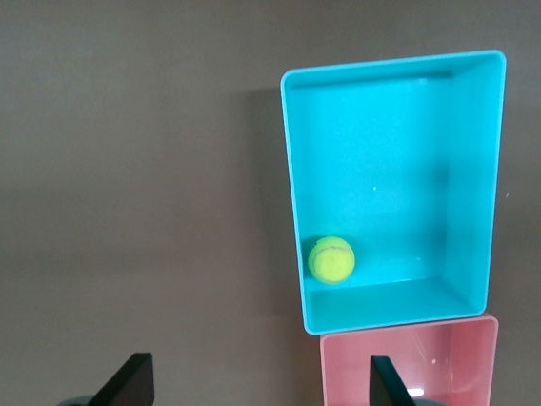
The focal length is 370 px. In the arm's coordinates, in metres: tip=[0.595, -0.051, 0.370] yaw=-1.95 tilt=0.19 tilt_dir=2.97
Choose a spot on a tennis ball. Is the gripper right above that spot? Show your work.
Tennis ball: pixel (331, 259)
Spot straight below the gripper: (267, 194)
Offset right in the image ≈ 0.083 m
Offset up in the image ≈ -0.079 m
Image right, in the arm's axes = (cos(yaw), sin(yaw)) = (cos(-1.95), sin(-1.95)) = (-0.370, -0.929)
Image up, in the arm's axes = (-sin(yaw), cos(yaw)) = (0.929, -0.370)
Move = offset right × image right + offset up × image up = 0.083 × (-0.370, -0.929) + (-0.079) × (0.929, -0.370) = (-0.104, -0.048) m
New position = tip + move = (0.595, -0.051) + (-0.104, -0.048) = (0.491, -0.099) m
Distance to move = √((-0.104)² + (-0.048)²) = 0.115 m
Lined up (within 0.02 m)? 0.115 ≥ 0.02, so no
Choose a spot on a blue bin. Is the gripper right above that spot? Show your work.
Blue bin: pixel (468, 182)
Spot straight below the gripper: (267, 194)
Offset right in the image ≈ 0.256 m
Offset up in the image ≈ 0.021 m
Image right, in the arm's axes = (cos(yaw), sin(yaw)) = (cos(-1.95), sin(-1.95)) = (-0.370, -0.929)
Image up, in the arm's axes = (-sin(yaw), cos(yaw)) = (0.929, -0.370)
Move = offset right × image right + offset up × image up = 0.256 × (-0.370, -0.929) + 0.021 × (0.929, -0.370) = (-0.075, -0.246) m
New position = tip + move = (0.595, -0.051) + (-0.075, -0.246) = (0.520, -0.297) m
Distance to move = √((-0.075)² + (-0.246)²) = 0.257 m
Lined up (within 0.02 m)? 0.257 ≥ 0.02, so no
